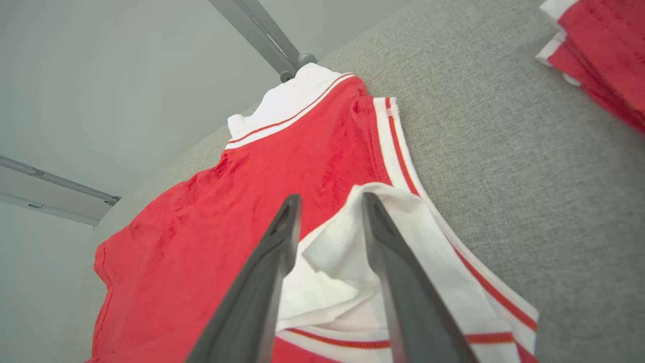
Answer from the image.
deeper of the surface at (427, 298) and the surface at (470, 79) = The surface at (470, 79).
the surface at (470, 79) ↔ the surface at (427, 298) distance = 6.2 inches.
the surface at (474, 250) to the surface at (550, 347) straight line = 1.8 inches.
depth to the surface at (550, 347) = 3.8 inches.
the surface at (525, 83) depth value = 5.7 inches.
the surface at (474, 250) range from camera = 4.8 inches.
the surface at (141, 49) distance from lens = 21.2 inches.
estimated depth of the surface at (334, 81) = 9.1 inches.
